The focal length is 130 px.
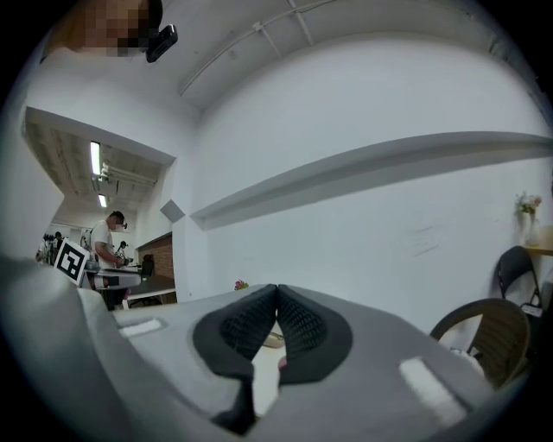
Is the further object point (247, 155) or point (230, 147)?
point (230, 147)

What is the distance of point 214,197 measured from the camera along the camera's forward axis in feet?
3.080

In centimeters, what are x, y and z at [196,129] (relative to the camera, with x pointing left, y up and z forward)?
(111.4, 122.8, 140.5)

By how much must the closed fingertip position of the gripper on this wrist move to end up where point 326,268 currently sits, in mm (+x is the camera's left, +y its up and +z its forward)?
(-268, -216, 556)

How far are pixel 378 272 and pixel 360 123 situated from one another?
2.467 ft

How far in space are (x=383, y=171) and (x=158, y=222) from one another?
2.977m

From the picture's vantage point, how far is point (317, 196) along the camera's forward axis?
29.12 inches

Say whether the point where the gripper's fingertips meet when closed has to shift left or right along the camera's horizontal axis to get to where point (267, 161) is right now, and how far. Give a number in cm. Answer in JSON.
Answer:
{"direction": "left", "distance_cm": 5.6}

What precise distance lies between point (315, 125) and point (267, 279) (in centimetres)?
97.9

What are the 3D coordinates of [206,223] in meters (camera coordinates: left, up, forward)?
(0.735, -0.036, 1.234)

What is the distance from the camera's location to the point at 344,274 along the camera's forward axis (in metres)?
0.613

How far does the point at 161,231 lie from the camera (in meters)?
1.702

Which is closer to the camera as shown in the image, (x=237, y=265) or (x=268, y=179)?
(x=268, y=179)

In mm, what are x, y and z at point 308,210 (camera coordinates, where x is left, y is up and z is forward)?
(-177, 56, 758)

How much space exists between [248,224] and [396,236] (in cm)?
92.2

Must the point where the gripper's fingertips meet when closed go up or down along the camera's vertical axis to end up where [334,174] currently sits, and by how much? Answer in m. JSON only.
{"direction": "up", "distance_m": 0.314}

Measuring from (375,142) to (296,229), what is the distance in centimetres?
61.5

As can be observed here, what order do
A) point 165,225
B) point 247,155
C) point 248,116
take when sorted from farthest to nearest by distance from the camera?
1. point 165,225
2. point 248,116
3. point 247,155

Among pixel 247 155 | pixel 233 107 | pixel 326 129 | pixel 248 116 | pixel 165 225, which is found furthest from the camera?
pixel 165 225

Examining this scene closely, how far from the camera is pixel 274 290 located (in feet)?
0.336

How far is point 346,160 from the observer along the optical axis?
59.8 centimetres

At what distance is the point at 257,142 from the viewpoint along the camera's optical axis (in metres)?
0.799

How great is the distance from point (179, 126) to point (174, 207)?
1066 millimetres

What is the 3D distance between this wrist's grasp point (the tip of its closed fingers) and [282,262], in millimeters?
716

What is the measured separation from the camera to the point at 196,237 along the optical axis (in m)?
1.162

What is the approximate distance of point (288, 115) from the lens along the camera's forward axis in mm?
709
